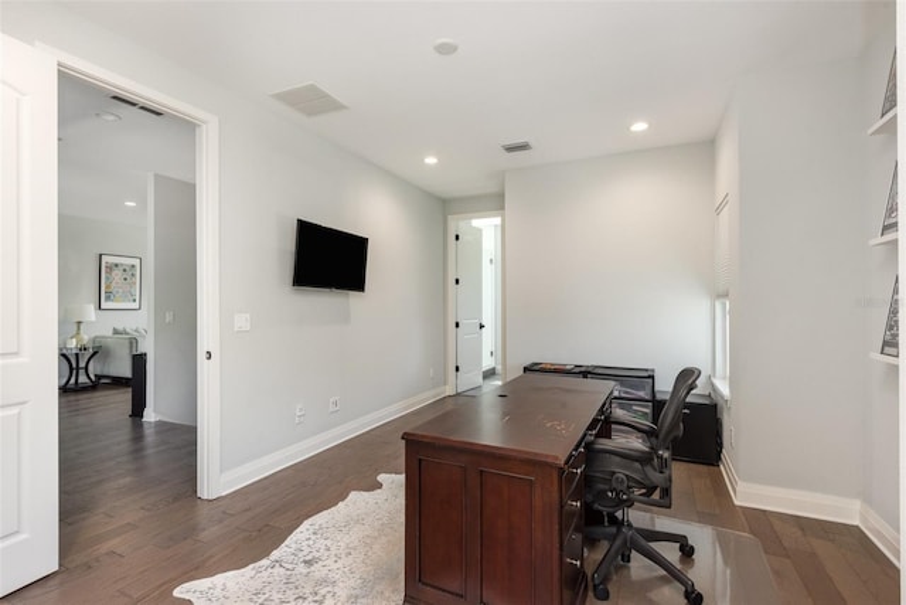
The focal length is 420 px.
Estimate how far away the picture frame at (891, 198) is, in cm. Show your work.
Edge pixels: (897, 160), (886, 234)
True size ≈ 36.3 cm
Size in pixels = sqrt((897 - 886)^2 + (234 - 160)^2) = 75 px
Depth = focal length * true size / size in pixels = 420 * 36.3 / 75 = 203.3 cm
